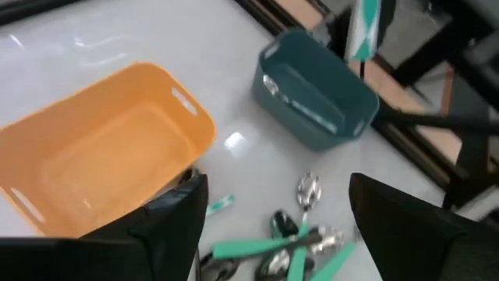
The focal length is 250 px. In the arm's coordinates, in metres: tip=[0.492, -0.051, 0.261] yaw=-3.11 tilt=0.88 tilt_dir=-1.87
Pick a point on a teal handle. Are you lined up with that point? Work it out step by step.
Teal handle: at (330, 269)
Where the gripper would land if it went straight down: (187, 242)
Offset right in the image ≈ 0.194 m
Offset up in the image ≈ -0.030 m
Image right, in the arm's axes = (cos(yaw), sin(yaw)) = (cos(-3.11), sin(-3.11)) = (-1.000, -0.032)
Image up, in the arm's axes = (-sin(yaw), cos(yaw)) = (0.032, -1.000)
Move = offset right × image right + offset up × image up = 0.194 × (-1.000, -0.032) + (-0.030) × (0.032, -1.000) = (-0.195, 0.024) m
New position = tip + move = (0.492, -0.051) + (-0.195, 0.024) = (0.297, -0.027) m
Length of the move = √((-0.195)² + 0.024²) = 0.196 m
Lined up (within 0.02 m)? 0.196 ≥ 0.02, so no
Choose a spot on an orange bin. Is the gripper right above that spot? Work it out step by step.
Orange bin: at (94, 152)
Where the gripper would land if it went straight down: (187, 242)
Offset right in the image ≈ -0.134 m
Offset up in the image ≈ 0.106 m
Image right, in the arm's axes = (cos(yaw), sin(yaw)) = (cos(-3.11), sin(-3.11)) = (-1.000, -0.032)
Image up, in the arm's axes = (-sin(yaw), cos(yaw)) = (0.032, -1.000)
Move = offset right × image right + offset up × image up = -0.134 × (-1.000, -0.032) + 0.106 × (0.032, -1.000) = (0.137, -0.102) m
New position = tip + move = (0.492, -0.051) + (0.137, -0.102) = (0.629, -0.153) m
Length of the move = √(0.137² + (-0.102)²) = 0.171 m
Lined up (within 0.02 m)? 0.171 ≥ 0.02, so no
